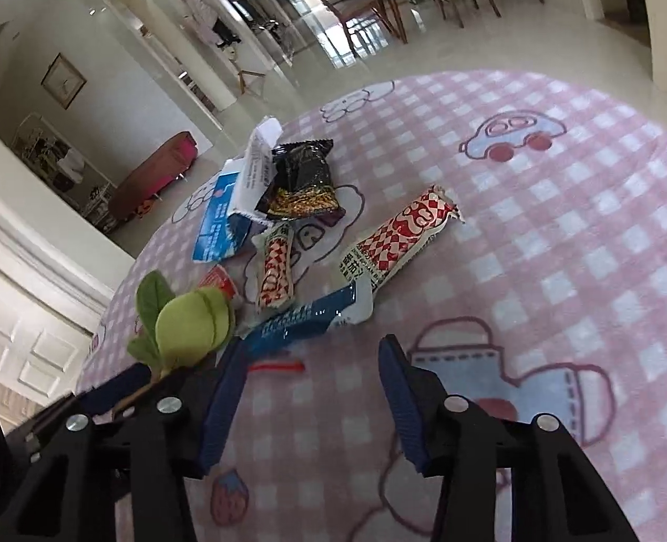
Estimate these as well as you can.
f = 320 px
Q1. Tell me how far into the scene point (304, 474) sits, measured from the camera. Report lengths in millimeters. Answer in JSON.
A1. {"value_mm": 112}

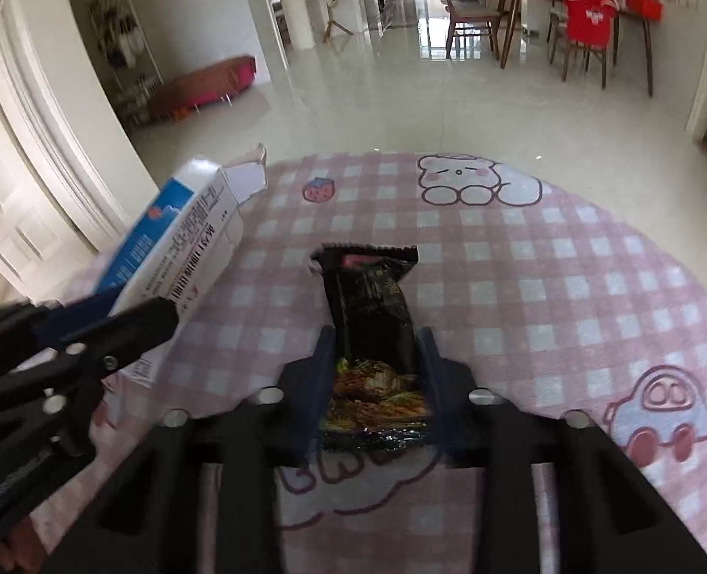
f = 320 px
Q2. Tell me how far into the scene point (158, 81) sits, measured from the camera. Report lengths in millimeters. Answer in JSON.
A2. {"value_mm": 2398}

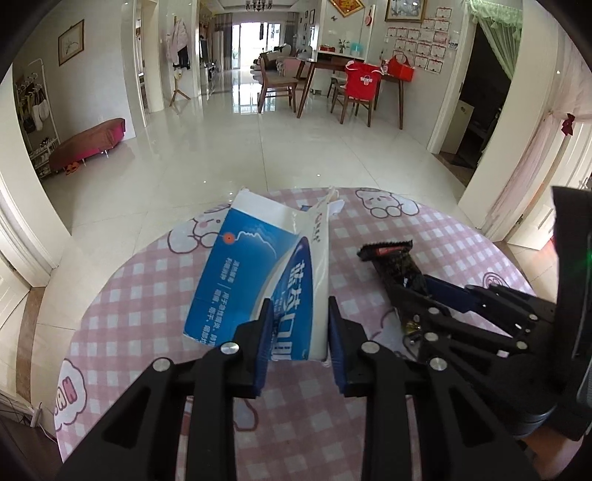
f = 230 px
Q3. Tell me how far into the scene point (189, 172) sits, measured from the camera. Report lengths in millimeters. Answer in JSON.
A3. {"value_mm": 1480}

